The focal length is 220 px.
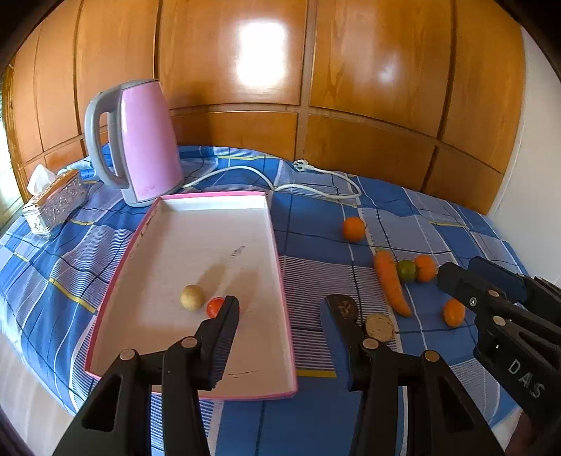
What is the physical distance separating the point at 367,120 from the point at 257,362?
0.536m

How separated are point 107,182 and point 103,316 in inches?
9.39

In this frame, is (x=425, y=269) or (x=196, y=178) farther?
(x=196, y=178)

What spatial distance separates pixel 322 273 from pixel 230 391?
0.576ft

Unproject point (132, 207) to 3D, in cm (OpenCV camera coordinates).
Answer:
(-29.2, -7.4, 35.4)

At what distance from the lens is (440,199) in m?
0.497

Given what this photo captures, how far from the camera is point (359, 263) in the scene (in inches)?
11.25

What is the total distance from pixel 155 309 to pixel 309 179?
382 mm

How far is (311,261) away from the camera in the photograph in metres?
0.281

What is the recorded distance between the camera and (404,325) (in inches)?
8.12

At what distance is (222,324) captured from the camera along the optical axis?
0.088m

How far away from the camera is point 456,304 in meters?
0.198

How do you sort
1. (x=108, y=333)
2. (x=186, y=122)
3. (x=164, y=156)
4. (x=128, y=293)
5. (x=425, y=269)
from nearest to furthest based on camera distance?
(x=108, y=333), (x=128, y=293), (x=425, y=269), (x=164, y=156), (x=186, y=122)

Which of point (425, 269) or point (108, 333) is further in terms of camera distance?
point (425, 269)

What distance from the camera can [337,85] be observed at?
381 millimetres

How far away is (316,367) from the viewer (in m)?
0.172

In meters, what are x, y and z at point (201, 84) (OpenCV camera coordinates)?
(-0.187, -0.389, 0.390)

